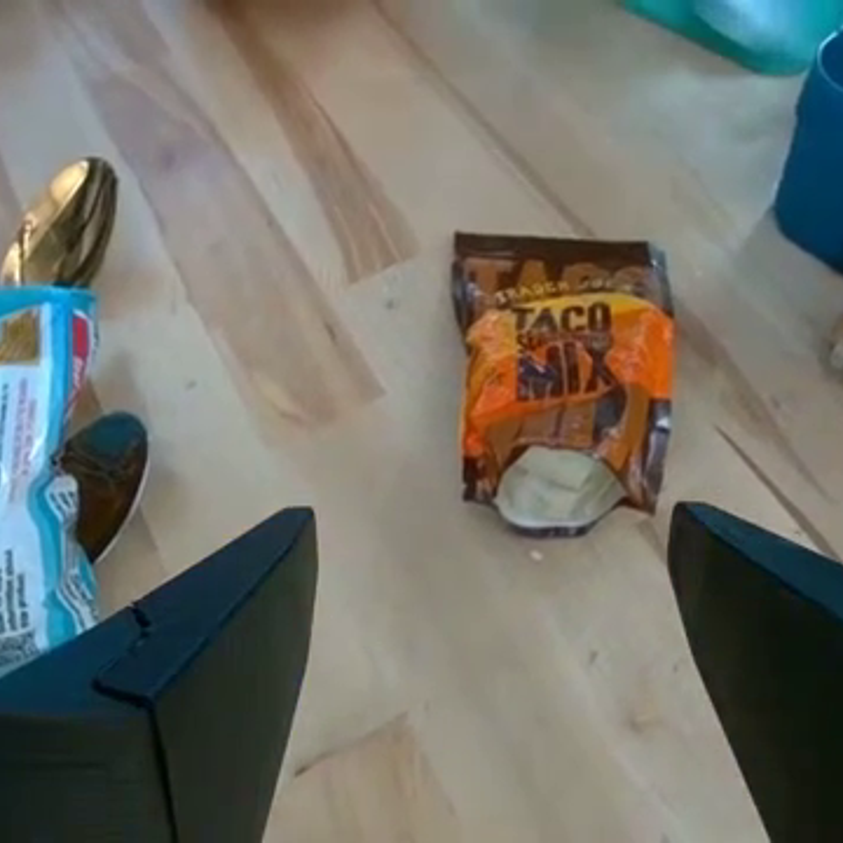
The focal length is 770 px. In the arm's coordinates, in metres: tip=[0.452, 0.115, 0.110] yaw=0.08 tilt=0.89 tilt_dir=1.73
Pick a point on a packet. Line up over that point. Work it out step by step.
Packet: pixel (560, 300)
Going straight down, the gripper lands at: (519, 701)
Error right in the image ≈ 0.021 m
Error up in the image ≈ 0.135 m
Image right, in the arm's axes = (cos(yaw), sin(yaw)) = (cos(0.08), sin(0.08)) = (0.997, 0.080)
Image up, in the arm's axes = (-sin(yaw), cos(yaw)) = (-0.080, 0.997)
Move = error right · image right + error up · image up = 0.021 · (0.997, 0.080) + 0.135 · (-0.080, 0.997) = (0.010, 0.136) m
New position = tip + move = (0.452, 0.115) + (0.010, 0.136) = (0.462, 0.251) m
Length of the move = √(0.010² + 0.136²) = 0.136 m
Lined up already (within 0.02 m)? 0.136 ≥ 0.02, so no
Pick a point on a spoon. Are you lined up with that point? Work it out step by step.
Spoon: pixel (55, 256)
Going straight down, the gripper lands at: (519, 701)
Error right in the image ≈ -0.156 m
Error up in the image ≈ 0.145 m
Image right, in the arm's axes = (cos(yaw), sin(yaw)) = (cos(0.08), sin(0.08)) = (0.997, 0.080)
Image up, in the arm's axes = (-sin(yaw), cos(yaw)) = (-0.080, 0.997)
Move = error right · image right + error up · image up = -0.156 · (0.997, 0.080) + 0.145 · (-0.080, 0.997) = (-0.167, 0.132) m
New position = tip + move = (0.452, 0.115) + (-0.167, 0.132) = (0.285, 0.247) m
Length of the move = √((-0.167)² + 0.132²) = 0.213 m
Lined up (within 0.02 m)? 0.213 ≥ 0.02, so no
